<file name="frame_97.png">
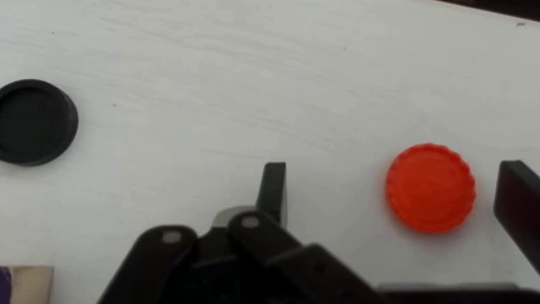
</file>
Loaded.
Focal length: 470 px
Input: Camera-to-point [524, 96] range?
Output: Looking through the camera, point [524, 96] is about 17.5 cm away.
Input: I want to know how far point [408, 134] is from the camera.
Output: Point [408, 134] is at a depth of 17.4 cm.
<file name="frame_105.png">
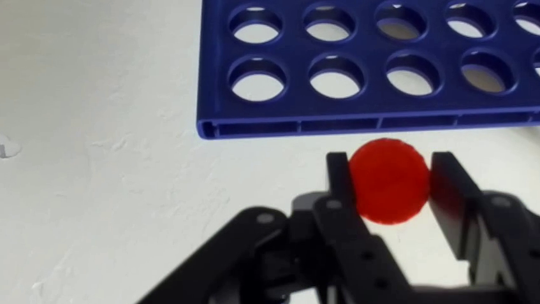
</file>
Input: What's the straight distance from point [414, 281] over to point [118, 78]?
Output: Taking depth into account, point [414, 281] and point [118, 78] are 29.0 cm apart.
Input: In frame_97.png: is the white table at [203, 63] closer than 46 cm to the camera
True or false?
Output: True
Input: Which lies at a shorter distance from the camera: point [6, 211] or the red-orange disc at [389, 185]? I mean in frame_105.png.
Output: Checking point [6, 211] against the red-orange disc at [389, 185], the one with less depth is the red-orange disc at [389, 185].
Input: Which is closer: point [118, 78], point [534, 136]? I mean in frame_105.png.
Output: Comparing point [118, 78] and point [534, 136], the smaller distance from the camera belongs to point [118, 78].
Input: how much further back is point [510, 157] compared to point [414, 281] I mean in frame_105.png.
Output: The camera's distance to point [510, 157] is greater than its distance to point [414, 281] by 29.6 cm.
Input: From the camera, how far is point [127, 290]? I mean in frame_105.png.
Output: Relative to the camera, point [127, 290] sits at a depth of 25.9 cm.
